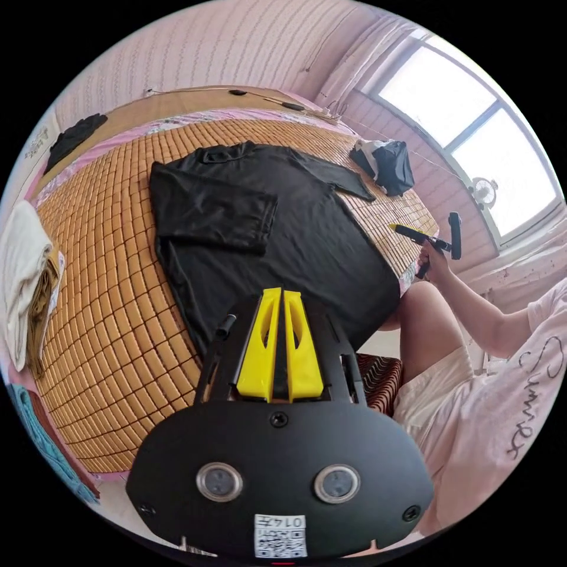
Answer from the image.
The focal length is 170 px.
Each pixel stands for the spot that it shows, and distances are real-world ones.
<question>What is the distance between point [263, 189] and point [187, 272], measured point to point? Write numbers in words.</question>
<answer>Ten inches</answer>
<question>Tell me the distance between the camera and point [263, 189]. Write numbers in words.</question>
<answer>Fourteen inches</answer>
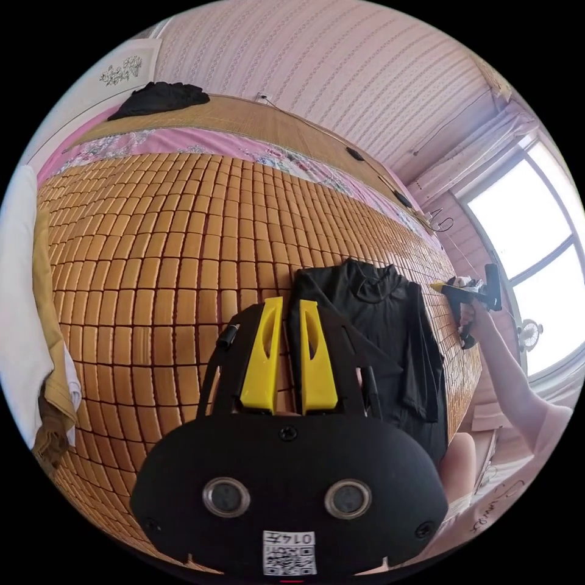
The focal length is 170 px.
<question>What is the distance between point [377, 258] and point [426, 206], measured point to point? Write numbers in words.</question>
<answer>Seventy-one inches</answer>
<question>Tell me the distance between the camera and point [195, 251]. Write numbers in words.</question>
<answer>Eight inches</answer>
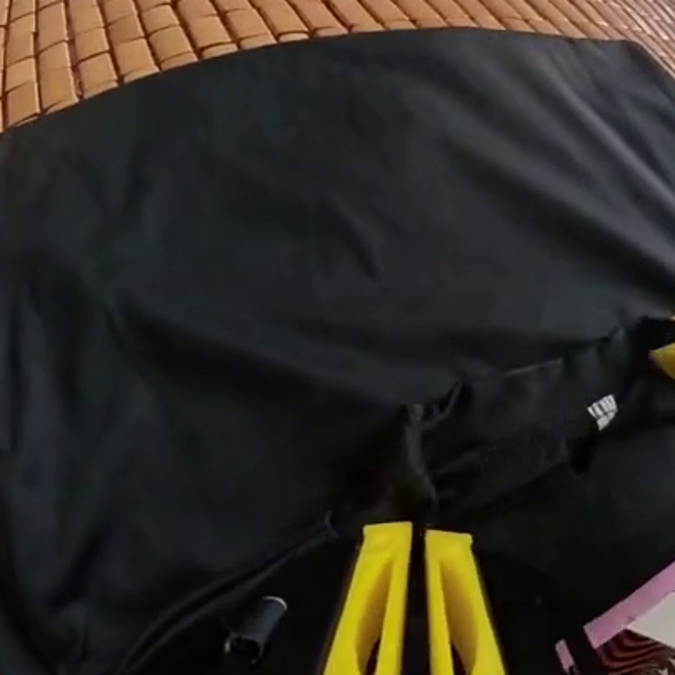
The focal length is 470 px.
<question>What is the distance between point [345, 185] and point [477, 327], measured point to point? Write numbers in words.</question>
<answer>Four inches</answer>
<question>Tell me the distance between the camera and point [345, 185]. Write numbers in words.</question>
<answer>Nine inches</answer>
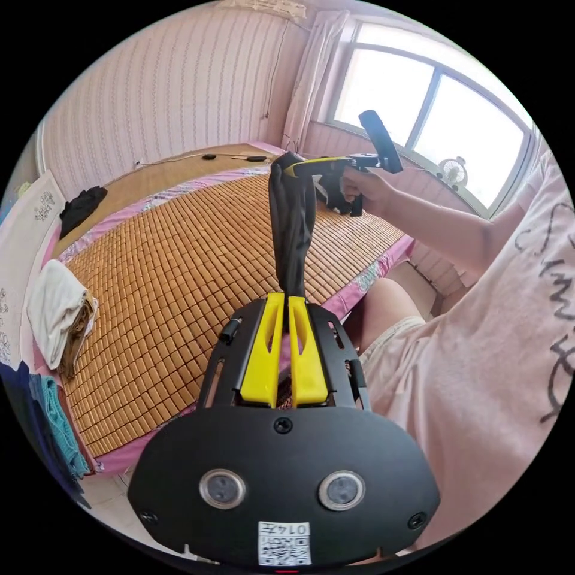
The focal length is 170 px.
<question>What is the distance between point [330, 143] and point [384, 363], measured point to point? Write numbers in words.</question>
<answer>Eighty-six inches</answer>
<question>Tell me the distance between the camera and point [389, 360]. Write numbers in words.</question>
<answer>Twelve inches</answer>
